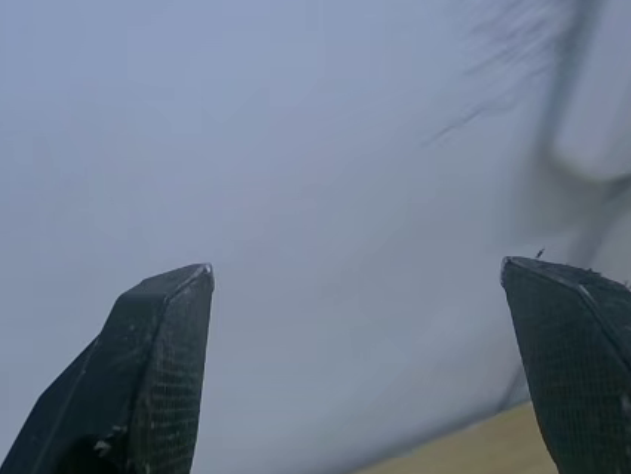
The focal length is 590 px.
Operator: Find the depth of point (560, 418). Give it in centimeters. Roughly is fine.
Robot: Around 8 cm.
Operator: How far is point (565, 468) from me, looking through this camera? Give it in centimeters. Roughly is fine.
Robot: Point (565, 468) sits about 8 cm away.
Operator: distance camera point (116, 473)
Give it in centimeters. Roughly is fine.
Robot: Looks like 6 cm.
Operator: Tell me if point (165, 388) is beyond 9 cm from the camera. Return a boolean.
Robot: False
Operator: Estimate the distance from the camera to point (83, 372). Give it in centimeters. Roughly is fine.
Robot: About 7 cm.
